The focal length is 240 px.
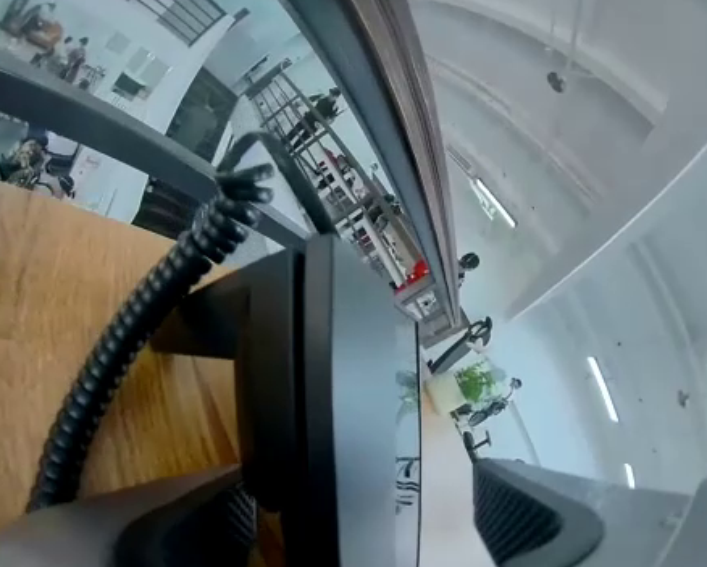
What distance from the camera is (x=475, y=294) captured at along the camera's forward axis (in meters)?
4.546

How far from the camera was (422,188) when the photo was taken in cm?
35.1

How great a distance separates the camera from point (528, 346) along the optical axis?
12.806 ft

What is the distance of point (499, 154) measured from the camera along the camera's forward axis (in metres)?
3.635

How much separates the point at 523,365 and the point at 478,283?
1.835m

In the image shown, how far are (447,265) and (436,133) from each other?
41.9cm

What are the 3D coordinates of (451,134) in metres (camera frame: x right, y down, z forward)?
(1.920, -3.097, 4.593)

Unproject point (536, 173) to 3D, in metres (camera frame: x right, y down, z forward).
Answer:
(2.644, -1.750, 3.073)

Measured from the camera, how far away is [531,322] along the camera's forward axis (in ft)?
13.096

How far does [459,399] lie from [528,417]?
15.691 feet

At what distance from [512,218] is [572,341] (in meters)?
2.548

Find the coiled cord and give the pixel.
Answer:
(131, 356)

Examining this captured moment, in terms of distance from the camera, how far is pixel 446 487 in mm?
308

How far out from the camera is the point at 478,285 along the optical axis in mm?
4576

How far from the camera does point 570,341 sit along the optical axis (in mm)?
3551
